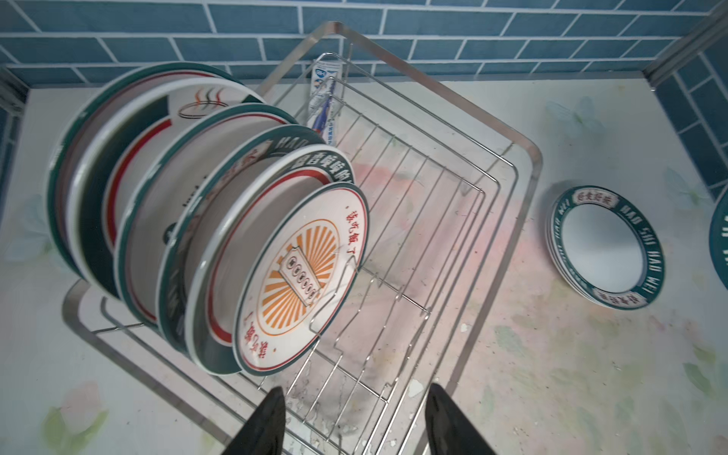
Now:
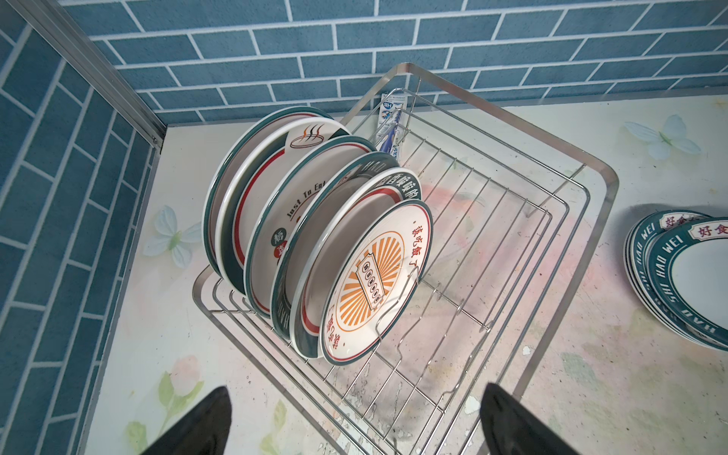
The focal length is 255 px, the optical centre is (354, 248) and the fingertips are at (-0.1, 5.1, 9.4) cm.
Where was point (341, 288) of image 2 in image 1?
[261, 290]
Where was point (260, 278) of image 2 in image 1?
[146, 282]
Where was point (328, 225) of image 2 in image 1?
[228, 218]
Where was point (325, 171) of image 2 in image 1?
[225, 149]
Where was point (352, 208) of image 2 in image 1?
[264, 194]
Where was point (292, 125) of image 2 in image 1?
[173, 86]
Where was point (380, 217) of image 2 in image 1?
[300, 204]
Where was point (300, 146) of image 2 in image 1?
[194, 116]
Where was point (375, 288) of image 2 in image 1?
[308, 283]
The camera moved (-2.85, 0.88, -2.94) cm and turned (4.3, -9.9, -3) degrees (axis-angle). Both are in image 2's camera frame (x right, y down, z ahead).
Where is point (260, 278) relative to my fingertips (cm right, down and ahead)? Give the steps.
Match in image 1: (146, 282)
Lens distortion: small
With the camera's turn undone = (146, 282) rotated by (-4.3, 9.9, 3) degrees = (207, 288)
Shift in x = 207 - 260 = -53 px
Pixels from centre = 207 - 354 = -147 px
Depth = (focal length × move right - pixels from centre × move ahead) / shift = (255 × (-2.85) - (-147) × (-2.94)) / (-53) = (-726.75 - 432.18) / (-53) = -1158.93 / (-53) = 21.9 cm
Right of the camera ≈ -8.0 cm
Down from the camera ≈ 2.4 cm
From the fingertips = (right, down, depth) - fingertips = (-8.0, 2.4, 21.9) - (-0.1, 5.1, 9.4) = (-7.9, -2.7, 12.5) cm
Would closing now pinch that exact spot? no
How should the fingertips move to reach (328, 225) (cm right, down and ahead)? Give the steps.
Match in image 1: (228, 218)
Lens distortion: small
With the camera's turn undone = (228, 218) rotated by (-4.3, 9.9, 3) degrees = (281, 234)
Shift in x = 281 - 328 = -47 px
Pixels from centre = 281 - 354 = -73 px
Depth = (focal length × move right - pixels from centre × move ahead) / shift = (255 × (-2.85) - (-73) × (-2.94)) / (-47) = (-726.75 - 214.62) / (-47) = -941.37 / (-47) = 20.0 cm
Right of the camera = (x - centre x) × depth / focal length = (328 - 354) × 20.0 / 255 = -2.0 cm
Down from the camera = (y - centre y) × depth / focal length = (225 - 248) × 20.0 / 255 = -1.8 cm
From the fingertips = (right, down, depth) - fingertips = (-2.0, -1.8, 20.0) - (-0.1, 5.1, 9.4) = (-1.9, -6.9, 10.6) cm
Would closing now pinch that exact spot? no
